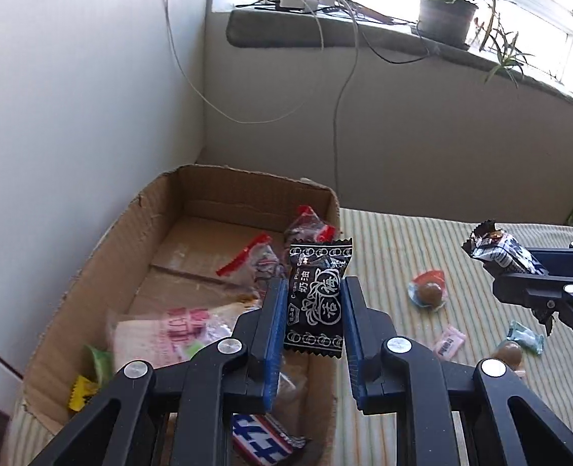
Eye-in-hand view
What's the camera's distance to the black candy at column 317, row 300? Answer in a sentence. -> Along the camera's viewing axis, the black candy at column 317, row 300 is 119 millimeters out.
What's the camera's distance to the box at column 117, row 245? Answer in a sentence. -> Along the camera's viewing axis, the box at column 117, row 245 is 224 millimeters out.
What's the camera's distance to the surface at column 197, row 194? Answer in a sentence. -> Along the camera's viewing axis, the surface at column 197, row 194 is 311 millimeters out.
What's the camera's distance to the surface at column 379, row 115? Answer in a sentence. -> Along the camera's viewing axis, the surface at column 379, row 115 is 603 millimeters out.
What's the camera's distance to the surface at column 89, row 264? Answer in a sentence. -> Along the camera's viewing axis, the surface at column 89, row 264 is 191 millimeters out.
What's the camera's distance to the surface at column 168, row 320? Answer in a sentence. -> Along the camera's viewing axis, the surface at column 168, row 320 is 189 millimeters out.
